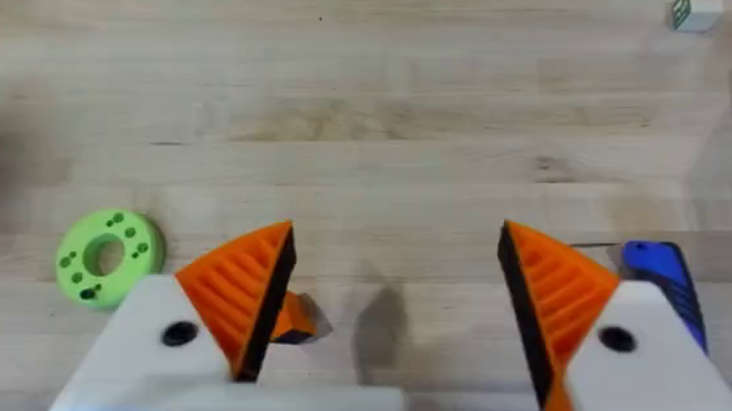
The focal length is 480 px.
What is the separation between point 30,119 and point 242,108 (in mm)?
221

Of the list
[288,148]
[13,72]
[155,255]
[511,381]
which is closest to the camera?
[511,381]

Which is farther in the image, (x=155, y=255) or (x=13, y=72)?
(x=13, y=72)

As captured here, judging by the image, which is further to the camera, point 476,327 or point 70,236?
point 70,236

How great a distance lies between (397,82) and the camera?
0.477 m

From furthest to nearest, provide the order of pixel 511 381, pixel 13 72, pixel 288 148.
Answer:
pixel 13 72
pixel 288 148
pixel 511 381

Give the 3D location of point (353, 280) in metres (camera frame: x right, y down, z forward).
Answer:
(-0.011, 0.066, 0.422)

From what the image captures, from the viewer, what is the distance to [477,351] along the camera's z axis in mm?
394

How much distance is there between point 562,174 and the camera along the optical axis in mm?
433

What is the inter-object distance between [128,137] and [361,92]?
0.236 meters

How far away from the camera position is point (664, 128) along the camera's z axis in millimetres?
437

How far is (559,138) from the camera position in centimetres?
44.4

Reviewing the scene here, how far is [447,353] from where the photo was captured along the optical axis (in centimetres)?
39.6

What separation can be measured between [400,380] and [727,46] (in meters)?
0.450

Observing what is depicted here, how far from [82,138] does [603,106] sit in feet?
1.685

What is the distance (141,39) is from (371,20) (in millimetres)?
247

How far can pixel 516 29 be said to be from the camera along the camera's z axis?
1.586 ft

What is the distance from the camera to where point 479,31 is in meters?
0.486

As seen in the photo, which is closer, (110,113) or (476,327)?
(476,327)

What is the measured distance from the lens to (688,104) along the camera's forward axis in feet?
1.449

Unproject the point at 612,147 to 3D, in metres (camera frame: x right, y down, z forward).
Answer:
(0.230, -0.054, 0.436)

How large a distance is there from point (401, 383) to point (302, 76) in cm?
31.0

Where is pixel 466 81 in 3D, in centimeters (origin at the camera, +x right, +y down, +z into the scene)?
(10.0, -12.4, 47.0)
